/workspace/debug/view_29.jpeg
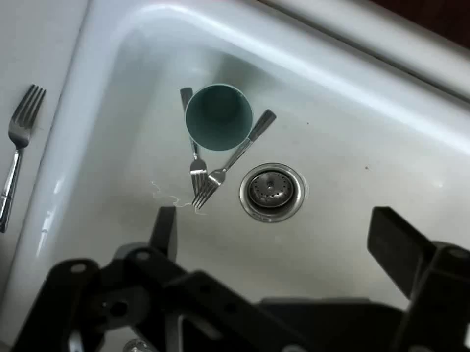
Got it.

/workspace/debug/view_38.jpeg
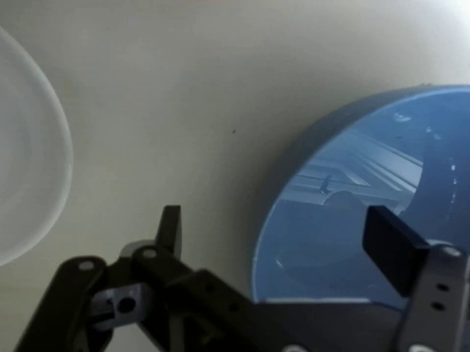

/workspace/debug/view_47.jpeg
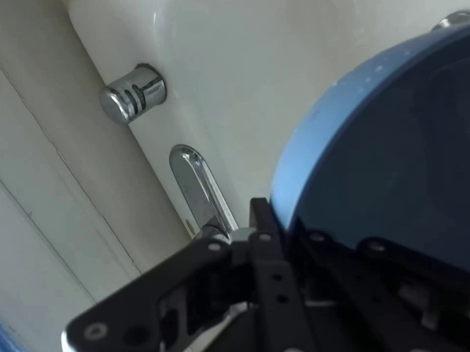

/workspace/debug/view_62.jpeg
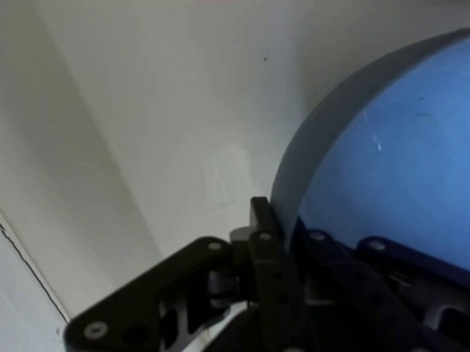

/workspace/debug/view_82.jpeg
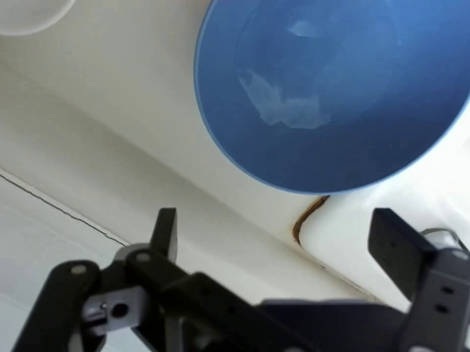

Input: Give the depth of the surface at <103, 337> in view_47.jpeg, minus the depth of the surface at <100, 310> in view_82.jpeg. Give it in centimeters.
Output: -2.6
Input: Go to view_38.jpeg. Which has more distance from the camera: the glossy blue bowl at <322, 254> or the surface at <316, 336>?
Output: glossy blue bowl at <322, 254>
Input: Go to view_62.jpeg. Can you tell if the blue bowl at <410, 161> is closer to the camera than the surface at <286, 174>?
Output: no
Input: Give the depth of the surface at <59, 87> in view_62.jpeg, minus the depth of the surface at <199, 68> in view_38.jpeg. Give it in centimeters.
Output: 4.0
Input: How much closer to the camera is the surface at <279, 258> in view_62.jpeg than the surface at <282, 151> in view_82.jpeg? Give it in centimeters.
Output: 18.7
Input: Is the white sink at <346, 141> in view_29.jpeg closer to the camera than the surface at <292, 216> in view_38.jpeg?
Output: no
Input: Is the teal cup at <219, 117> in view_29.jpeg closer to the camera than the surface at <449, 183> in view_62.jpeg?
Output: no
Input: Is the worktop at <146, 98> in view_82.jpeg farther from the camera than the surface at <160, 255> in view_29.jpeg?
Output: yes
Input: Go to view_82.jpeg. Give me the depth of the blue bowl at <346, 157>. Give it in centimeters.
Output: 28.9
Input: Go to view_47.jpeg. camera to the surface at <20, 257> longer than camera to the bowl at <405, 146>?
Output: yes
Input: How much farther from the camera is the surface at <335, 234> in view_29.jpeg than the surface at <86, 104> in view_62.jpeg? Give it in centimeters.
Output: 43.8
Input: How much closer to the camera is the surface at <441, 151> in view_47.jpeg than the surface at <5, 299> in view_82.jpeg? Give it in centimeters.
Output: 3.1
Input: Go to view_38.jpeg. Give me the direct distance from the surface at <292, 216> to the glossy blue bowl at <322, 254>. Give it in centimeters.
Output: 3.7
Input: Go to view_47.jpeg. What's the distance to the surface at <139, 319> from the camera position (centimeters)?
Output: 8.6
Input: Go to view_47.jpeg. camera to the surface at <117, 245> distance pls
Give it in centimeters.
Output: 49.0
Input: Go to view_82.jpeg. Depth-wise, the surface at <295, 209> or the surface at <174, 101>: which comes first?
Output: surface at <174, 101>
